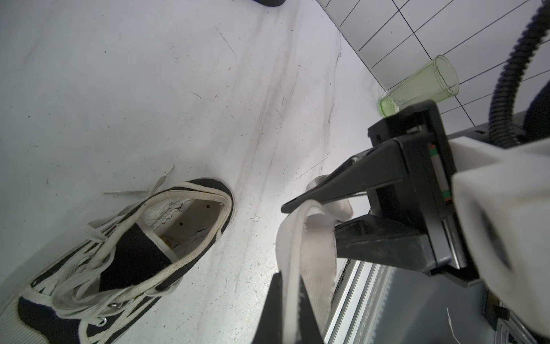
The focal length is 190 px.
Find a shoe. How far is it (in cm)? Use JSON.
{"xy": [81, 304], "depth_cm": 15.3}
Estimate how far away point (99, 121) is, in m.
0.236
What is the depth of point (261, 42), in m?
0.365
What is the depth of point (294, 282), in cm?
7.6
